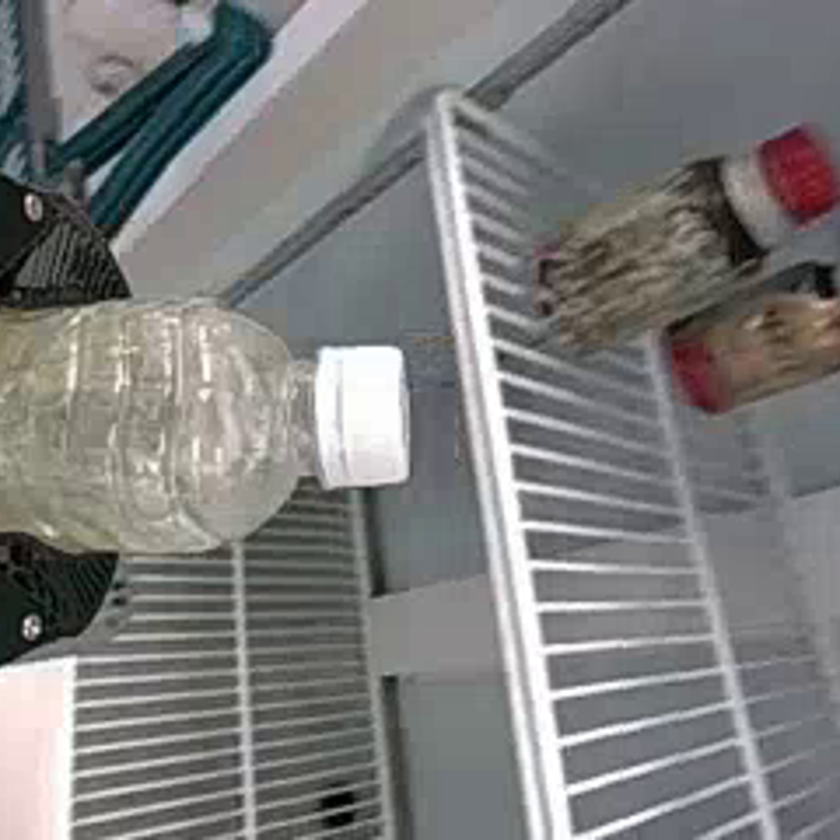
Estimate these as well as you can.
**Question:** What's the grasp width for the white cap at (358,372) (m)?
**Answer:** 0.019

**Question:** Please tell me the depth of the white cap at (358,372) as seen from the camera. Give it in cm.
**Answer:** 15.8

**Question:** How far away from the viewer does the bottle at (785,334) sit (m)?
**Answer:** 0.407

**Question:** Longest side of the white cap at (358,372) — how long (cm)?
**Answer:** 2.9

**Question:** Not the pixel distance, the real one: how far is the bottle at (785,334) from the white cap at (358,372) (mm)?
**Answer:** 338

